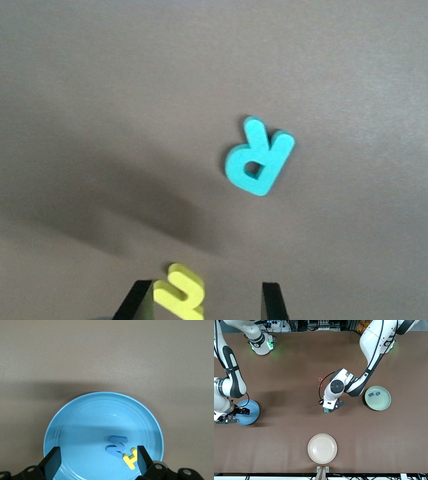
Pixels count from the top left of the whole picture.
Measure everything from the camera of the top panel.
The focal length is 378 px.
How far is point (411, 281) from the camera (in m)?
0.22
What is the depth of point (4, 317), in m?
0.21
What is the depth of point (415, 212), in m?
0.20
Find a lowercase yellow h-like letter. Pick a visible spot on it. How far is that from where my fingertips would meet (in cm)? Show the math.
Where the fingertips would meet: pixel (206, 312), depth ~ 16.4 cm
Lowercase yellow h-like letter: pixel (180, 293), depth ~ 20.7 cm
Forward = object depth - fingertip depth = 20.7 - 16.4 = 4.3 cm
Right of the fingertips ~ -1.7 cm
Down from the fingertips ~ 0.6 cm
Straight-line distance = sqrt(forward**2 + right**2 + down**2) = sqrt(4.3**2 + (-1.7)**2 + 0.6**2) = 4.7 cm
